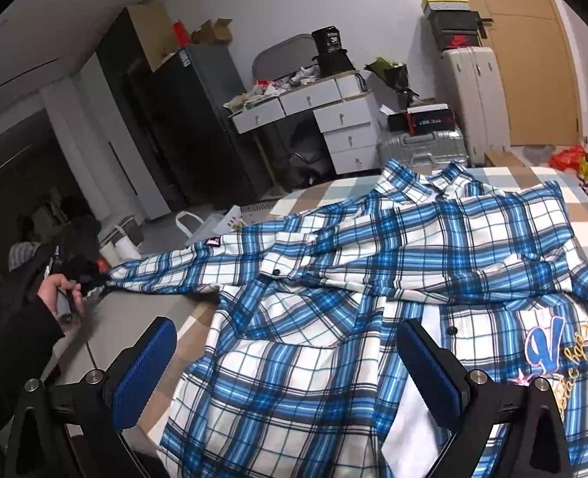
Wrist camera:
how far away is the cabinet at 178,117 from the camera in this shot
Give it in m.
1.939 m
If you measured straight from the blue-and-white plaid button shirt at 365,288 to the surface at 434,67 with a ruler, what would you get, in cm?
178.3 cm
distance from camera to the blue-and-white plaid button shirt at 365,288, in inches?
11.7 in
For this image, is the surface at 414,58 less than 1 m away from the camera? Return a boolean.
false
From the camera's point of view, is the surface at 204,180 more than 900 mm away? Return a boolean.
true
